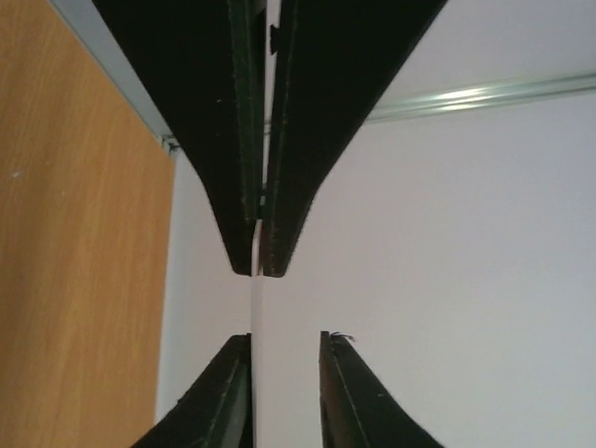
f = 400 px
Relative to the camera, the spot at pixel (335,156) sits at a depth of 7 cm.
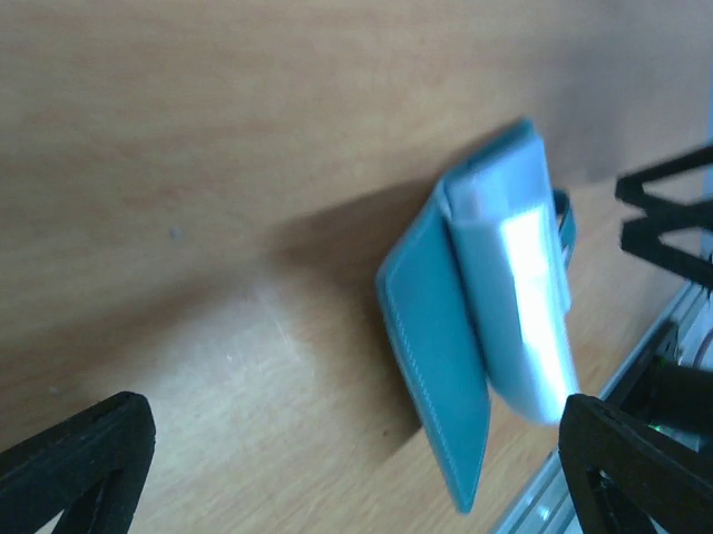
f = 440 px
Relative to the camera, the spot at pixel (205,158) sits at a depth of 11 cm.
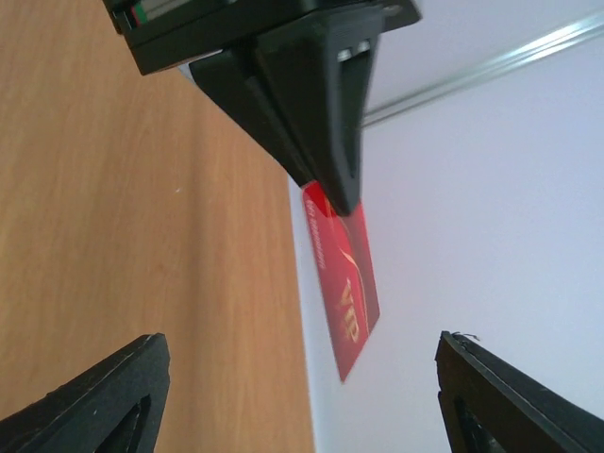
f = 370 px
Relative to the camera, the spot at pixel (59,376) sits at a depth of 28 cm.
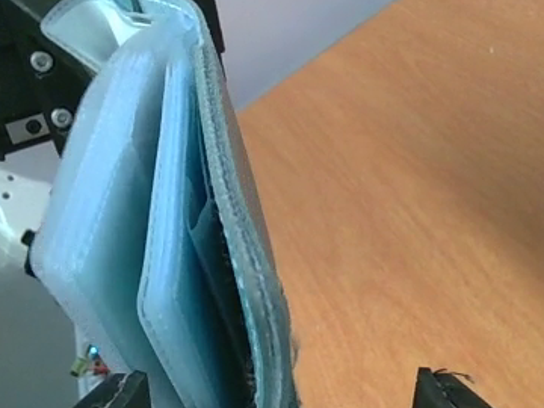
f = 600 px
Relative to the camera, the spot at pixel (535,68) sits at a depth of 55 cm.
